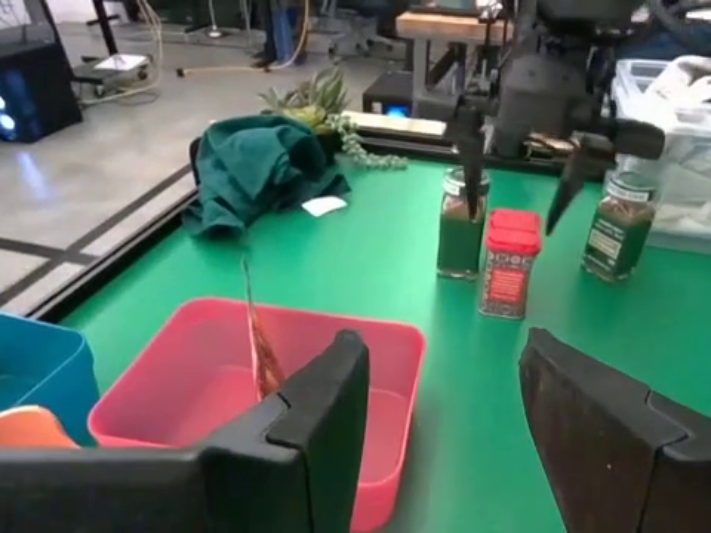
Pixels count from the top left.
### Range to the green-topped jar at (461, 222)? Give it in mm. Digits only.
471

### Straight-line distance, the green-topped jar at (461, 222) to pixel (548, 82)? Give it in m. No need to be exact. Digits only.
0.19

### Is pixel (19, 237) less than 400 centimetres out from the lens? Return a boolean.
True

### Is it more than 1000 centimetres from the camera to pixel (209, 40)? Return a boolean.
False

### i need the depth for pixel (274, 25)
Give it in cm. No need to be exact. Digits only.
466

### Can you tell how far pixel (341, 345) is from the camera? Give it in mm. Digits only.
96

